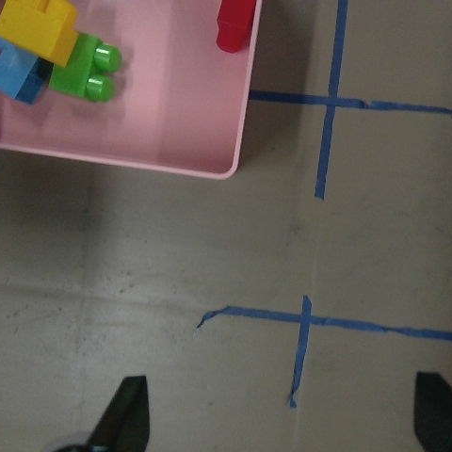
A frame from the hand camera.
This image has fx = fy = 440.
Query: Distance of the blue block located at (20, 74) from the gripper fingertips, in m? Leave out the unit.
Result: 0.432
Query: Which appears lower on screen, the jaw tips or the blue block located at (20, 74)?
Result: the jaw tips
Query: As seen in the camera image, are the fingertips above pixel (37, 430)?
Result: yes
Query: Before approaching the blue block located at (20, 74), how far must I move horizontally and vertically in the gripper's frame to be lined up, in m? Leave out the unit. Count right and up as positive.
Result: (-0.245, 0.180)
